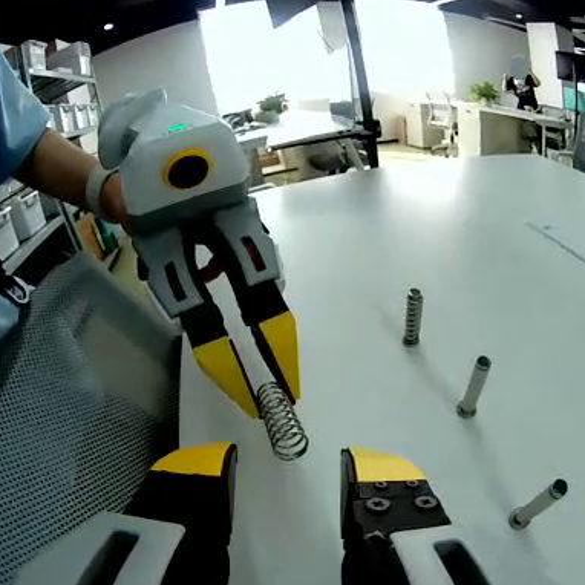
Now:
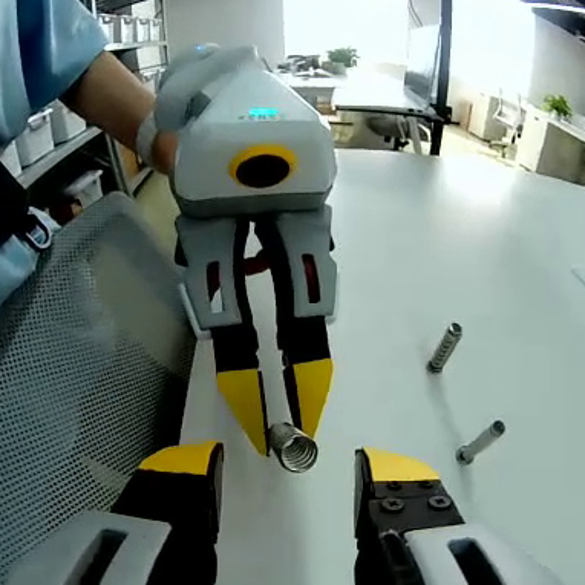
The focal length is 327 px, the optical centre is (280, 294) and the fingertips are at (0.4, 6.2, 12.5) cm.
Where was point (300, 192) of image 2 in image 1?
[225, 186]
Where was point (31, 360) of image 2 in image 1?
[23, 404]
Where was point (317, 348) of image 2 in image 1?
[276, 308]
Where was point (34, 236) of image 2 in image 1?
[13, 293]
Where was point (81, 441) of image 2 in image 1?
[81, 480]
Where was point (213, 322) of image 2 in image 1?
[180, 309]
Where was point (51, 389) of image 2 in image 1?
[46, 432]
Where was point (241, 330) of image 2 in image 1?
[205, 308]
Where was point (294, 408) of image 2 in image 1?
[273, 367]
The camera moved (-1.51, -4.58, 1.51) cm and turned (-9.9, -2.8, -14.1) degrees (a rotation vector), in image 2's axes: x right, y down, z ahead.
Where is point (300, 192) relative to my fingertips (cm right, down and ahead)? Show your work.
Same point in image 1: (225, 186)
Lens distortion: small
With the camera's turn undone = (225, 186) rotated by (9.9, 2.8, 14.1) degrees = (275, 111)
Parallax in y = 111 - 192 = -81 px
Pixels from centre = 111 - 294 = -183 px
Depth = (focal length · move down - pixels from centre · move ahead) / parallax = (327 · (-4.58) - (-183) · 1.51) / (-81) = (-1497.66 - (-276.33)) / (-81) = -1221.33 / (-81) = 15.1 cm
Right of the camera ≈ 1.0 cm
Down from the camera ≈ -4.9 cm
From the fingertips = (right, down, depth) - fingertips = (1.0, -4.9, 15.1) - (0.4, 6.2, 12.5) = (0.6, -11.1, 2.6) cm
Is that point where the fingertips would close? no
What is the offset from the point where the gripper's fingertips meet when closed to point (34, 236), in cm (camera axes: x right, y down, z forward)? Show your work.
Same point in image 1: (13, 293)
Lens distortion: too large to triangulate
Depth ≈ 20.1 cm
Right of the camera ≈ -19.5 cm
Down from the camera ≈ -4.6 cm
From the fingertips = (right, down, depth) - fingertips = (-19.5, -4.6, 20.1) - (0.4, 6.2, 12.5) = (-19.9, -10.8, 7.6) cm
Is that point where the fingertips would close? no
